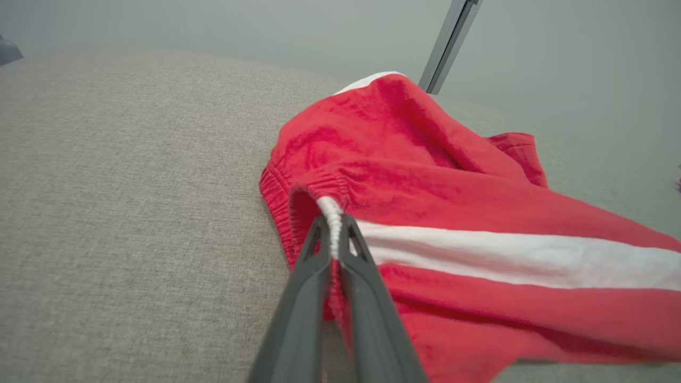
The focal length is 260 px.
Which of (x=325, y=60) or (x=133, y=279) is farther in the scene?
(x=325, y=60)

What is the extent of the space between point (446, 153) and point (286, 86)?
0.18 meters

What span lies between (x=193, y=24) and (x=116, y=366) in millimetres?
615

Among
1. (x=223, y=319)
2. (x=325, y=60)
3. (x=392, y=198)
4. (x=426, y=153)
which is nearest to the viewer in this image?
(x=223, y=319)

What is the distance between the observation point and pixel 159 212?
0.14m

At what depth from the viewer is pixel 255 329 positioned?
11.5cm

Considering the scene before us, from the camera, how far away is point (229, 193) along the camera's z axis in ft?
0.53

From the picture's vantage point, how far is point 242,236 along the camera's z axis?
0.469ft

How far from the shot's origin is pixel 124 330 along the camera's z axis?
0.11m

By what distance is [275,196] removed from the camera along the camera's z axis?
0.15 meters

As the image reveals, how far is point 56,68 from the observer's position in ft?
0.79

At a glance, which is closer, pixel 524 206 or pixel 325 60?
pixel 524 206

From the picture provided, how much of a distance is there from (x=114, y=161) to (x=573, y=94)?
3.082 feet

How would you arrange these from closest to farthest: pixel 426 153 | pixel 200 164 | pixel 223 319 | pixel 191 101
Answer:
pixel 223 319
pixel 200 164
pixel 426 153
pixel 191 101

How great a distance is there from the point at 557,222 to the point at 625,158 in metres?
0.38

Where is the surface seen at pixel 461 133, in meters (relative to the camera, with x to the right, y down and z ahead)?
(0.094, -0.040, 0.202)

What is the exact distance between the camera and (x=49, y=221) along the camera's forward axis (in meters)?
0.13

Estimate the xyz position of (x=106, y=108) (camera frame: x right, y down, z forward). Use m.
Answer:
(-0.184, -0.062, 0.202)

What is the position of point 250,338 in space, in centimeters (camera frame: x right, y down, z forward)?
(-3.8, 6.6, 11.3)

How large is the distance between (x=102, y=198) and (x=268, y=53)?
0.52 meters

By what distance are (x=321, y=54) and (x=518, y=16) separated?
17.18 inches

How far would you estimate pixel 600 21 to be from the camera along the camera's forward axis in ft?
1.79

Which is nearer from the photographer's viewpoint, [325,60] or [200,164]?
[200,164]
